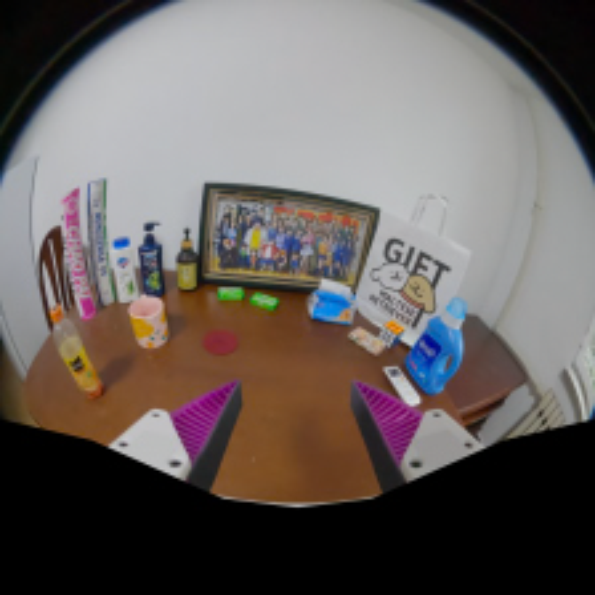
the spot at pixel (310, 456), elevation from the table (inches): 0.0
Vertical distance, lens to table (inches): 15.8
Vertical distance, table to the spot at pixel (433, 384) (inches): 1.0
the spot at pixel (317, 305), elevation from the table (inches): 2.0
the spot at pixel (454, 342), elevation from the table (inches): 6.1
